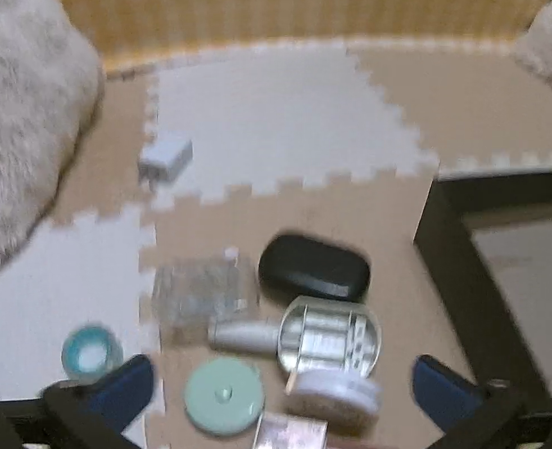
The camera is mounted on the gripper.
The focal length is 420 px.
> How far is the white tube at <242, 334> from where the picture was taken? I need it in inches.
approx. 10.3 in
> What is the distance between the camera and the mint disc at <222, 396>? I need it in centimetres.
approx. 23.8 cm
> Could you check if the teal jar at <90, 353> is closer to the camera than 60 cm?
yes
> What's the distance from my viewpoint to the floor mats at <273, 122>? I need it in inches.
approx. 18.0 in
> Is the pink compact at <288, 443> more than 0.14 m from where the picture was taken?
yes
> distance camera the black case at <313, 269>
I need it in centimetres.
approx. 28.4 cm
